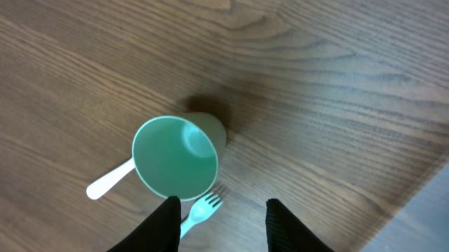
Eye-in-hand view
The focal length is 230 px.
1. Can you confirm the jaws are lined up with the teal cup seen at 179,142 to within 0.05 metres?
no
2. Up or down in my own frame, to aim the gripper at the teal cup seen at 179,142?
down
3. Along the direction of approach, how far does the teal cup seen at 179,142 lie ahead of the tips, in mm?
about 156 millimetres
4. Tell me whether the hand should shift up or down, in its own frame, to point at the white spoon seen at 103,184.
down
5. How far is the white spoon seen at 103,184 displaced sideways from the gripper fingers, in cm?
left by 16.8 centimetres
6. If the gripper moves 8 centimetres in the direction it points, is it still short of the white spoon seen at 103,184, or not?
yes
